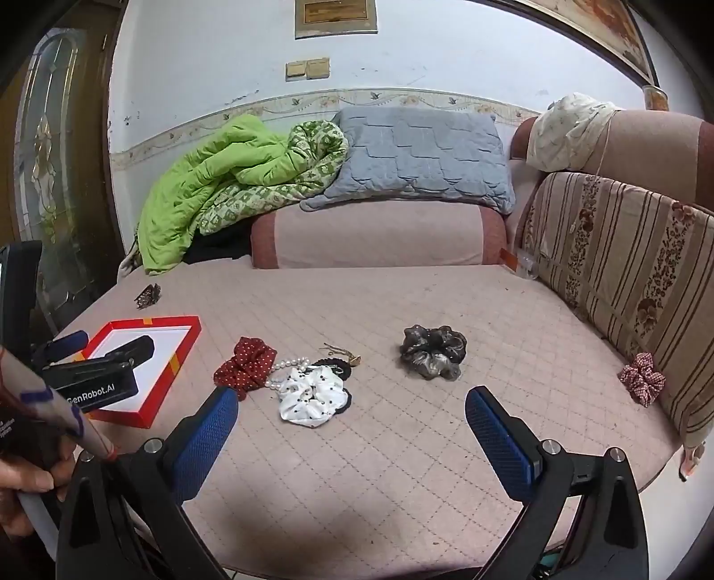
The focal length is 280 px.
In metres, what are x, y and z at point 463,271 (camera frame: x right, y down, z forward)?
(0.303, -0.099, 0.697)

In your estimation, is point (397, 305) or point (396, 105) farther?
point (396, 105)

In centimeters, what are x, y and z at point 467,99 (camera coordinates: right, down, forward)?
(43.9, -79.6, 74.9)

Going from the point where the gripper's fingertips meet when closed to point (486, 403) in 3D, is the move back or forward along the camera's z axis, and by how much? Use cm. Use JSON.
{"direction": "back", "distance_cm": 4.0}

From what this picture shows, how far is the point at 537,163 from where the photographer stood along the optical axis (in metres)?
0.591

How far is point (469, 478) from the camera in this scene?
225 millimetres

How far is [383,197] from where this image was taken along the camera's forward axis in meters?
0.749

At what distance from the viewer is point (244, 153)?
28.56 inches

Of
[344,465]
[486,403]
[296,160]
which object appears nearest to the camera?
[486,403]

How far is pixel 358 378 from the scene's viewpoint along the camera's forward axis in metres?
0.378

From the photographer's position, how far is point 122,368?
5.05 inches

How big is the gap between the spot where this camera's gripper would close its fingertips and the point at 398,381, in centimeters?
25.4

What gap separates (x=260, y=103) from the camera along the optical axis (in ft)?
2.613

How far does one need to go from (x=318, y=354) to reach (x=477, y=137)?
2.728 feet

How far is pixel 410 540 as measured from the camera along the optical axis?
176 millimetres

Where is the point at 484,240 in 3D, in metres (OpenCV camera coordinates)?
(0.395, -0.203, 0.733)

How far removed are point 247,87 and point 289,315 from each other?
95.9cm

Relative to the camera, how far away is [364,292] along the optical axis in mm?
608

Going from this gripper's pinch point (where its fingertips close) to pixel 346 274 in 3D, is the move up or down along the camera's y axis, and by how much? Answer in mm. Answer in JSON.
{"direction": "up", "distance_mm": 123}

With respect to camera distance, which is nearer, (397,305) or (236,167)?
(397,305)

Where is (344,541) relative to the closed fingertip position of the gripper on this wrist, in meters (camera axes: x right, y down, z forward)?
(-0.008, 0.170, 0.049)

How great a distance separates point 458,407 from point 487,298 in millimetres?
331

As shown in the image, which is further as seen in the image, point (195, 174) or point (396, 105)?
point (396, 105)

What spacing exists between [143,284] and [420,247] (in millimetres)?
858

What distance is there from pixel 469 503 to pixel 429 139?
88.7 cm

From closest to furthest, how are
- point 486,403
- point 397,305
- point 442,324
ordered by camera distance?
point 486,403 < point 442,324 < point 397,305

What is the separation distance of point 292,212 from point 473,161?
1.899 ft
